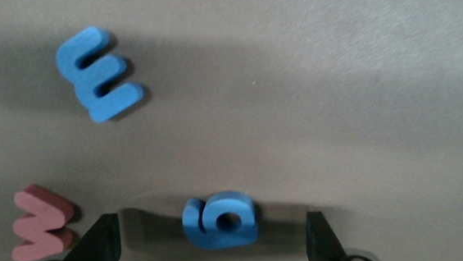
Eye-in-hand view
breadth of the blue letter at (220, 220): 3 cm
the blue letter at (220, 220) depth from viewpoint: 15 cm
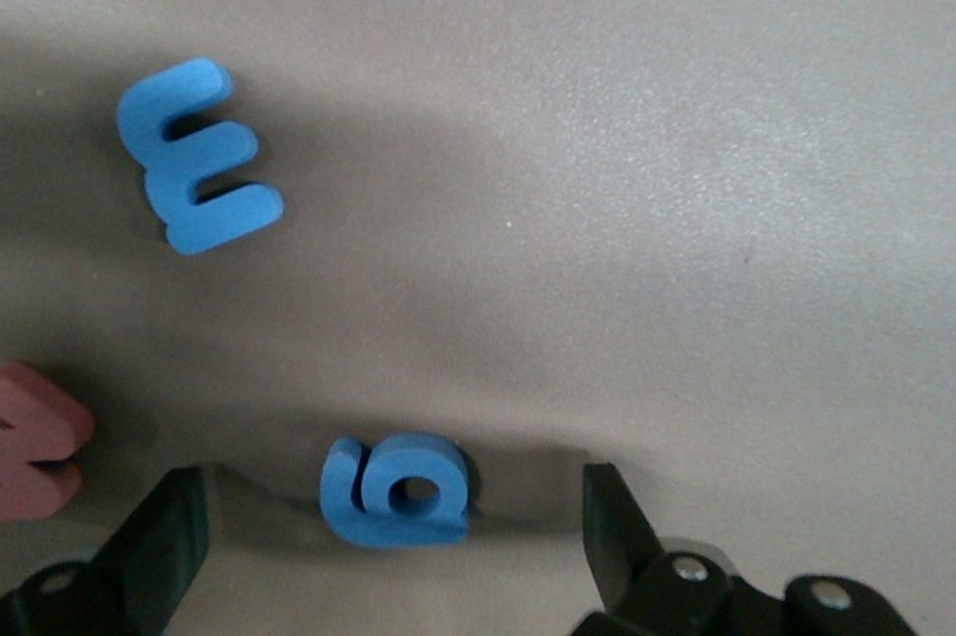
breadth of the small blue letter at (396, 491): 3 cm
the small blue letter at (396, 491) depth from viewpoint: 15 cm
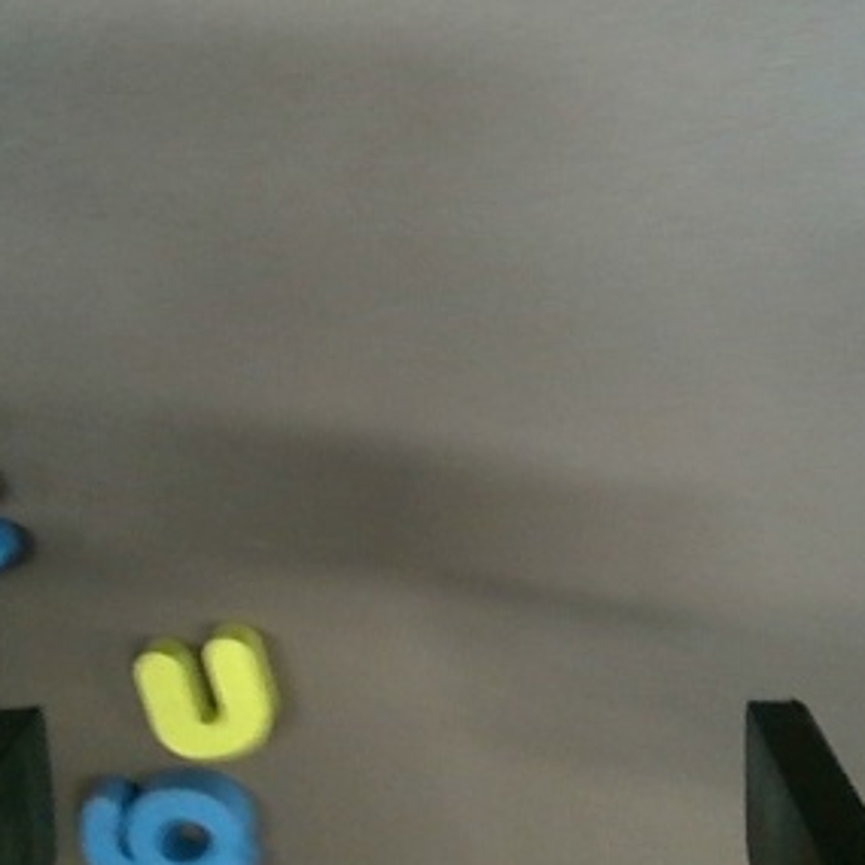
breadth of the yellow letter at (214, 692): 3 cm
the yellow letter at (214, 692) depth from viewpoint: 24 cm
